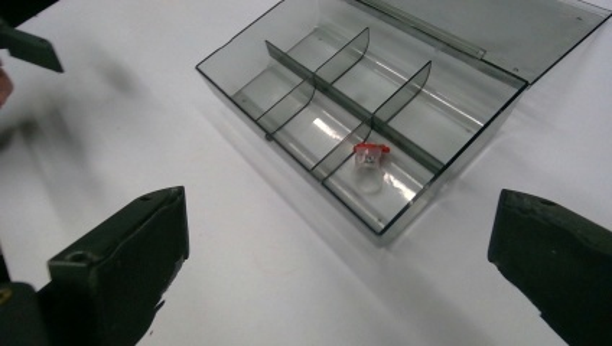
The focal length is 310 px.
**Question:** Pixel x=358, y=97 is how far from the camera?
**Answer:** roughly 24.2 centimetres

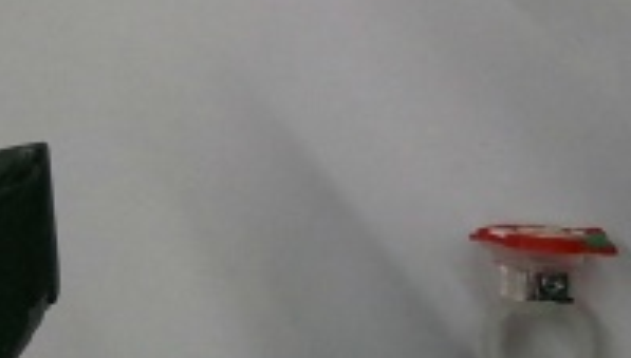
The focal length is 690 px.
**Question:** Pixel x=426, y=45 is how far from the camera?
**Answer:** roughly 15.8 centimetres

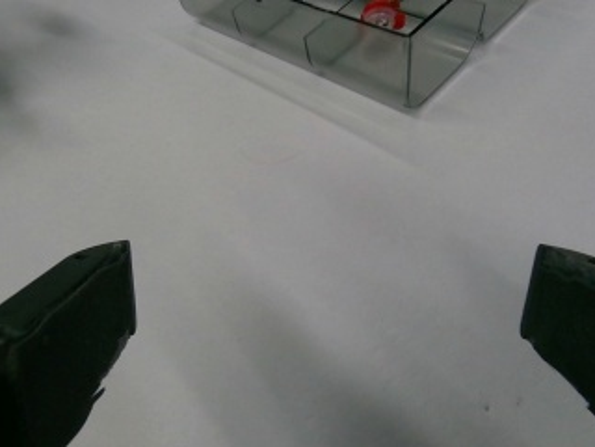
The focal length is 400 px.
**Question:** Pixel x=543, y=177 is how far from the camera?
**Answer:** roughly 16.3 centimetres

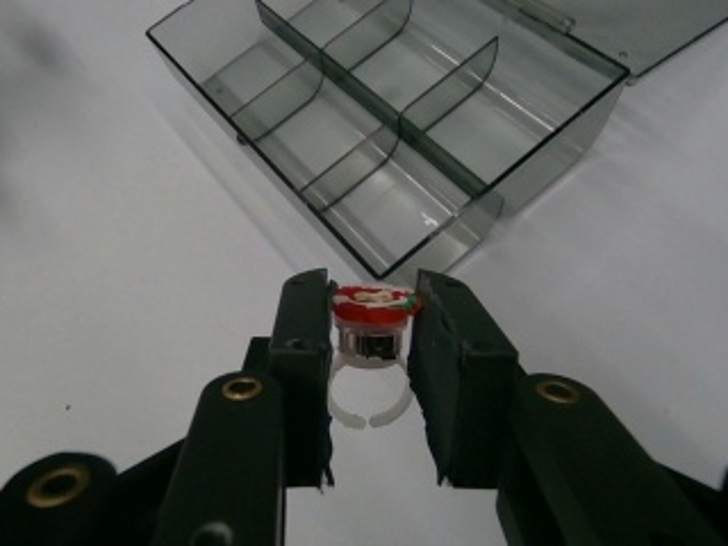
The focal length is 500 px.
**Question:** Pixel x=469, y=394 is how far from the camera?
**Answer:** roughly 6.6 centimetres

